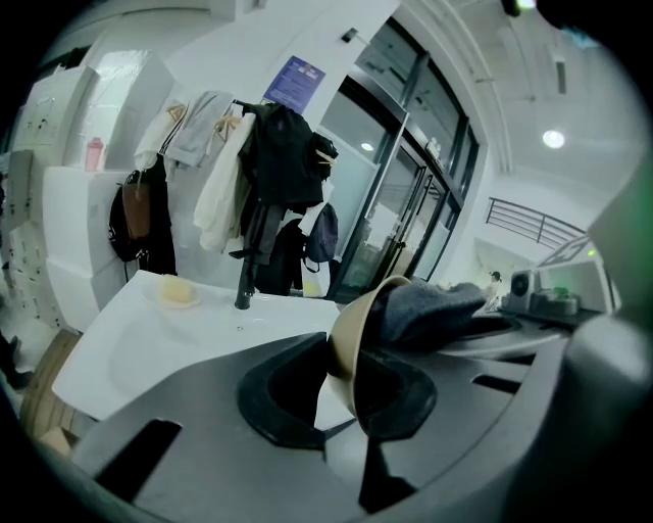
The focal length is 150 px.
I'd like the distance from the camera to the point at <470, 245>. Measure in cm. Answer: Maybe 316.2 centimetres.
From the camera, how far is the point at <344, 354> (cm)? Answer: That's 8.6 centimetres.
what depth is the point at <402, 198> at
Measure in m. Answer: Looks like 2.018 metres.
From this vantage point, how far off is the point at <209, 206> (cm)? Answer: Looks like 54.0 centimetres.
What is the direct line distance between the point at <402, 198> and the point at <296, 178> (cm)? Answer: Around 187.4 centimetres.
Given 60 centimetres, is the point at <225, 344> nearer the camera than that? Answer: Yes.
